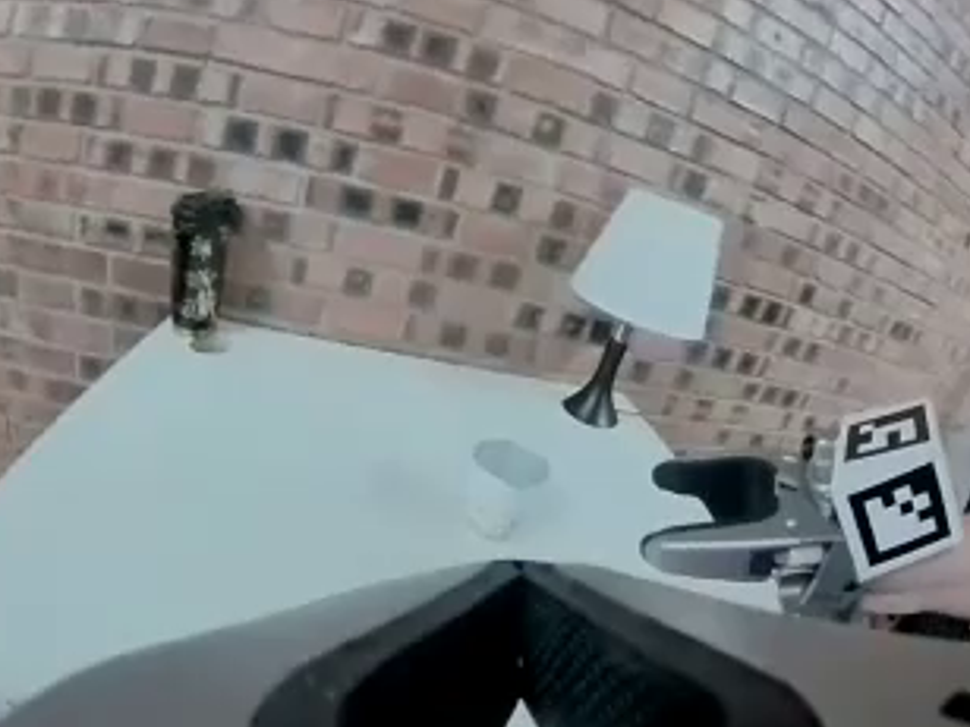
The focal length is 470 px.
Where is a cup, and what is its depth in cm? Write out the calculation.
Pixel: (505, 473)
Endpoints: (476, 531), (518, 447)
Size in the image = √((518 − 476)² + (531 − 447)²) = 94 px
Actual size ≈ 9.1 cm
Depth = focal length × actual size / size in the image = 470 × 9.1 / 94 = 45.5 cm
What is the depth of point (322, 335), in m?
0.743
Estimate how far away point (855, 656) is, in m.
0.061
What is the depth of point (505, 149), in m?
0.691
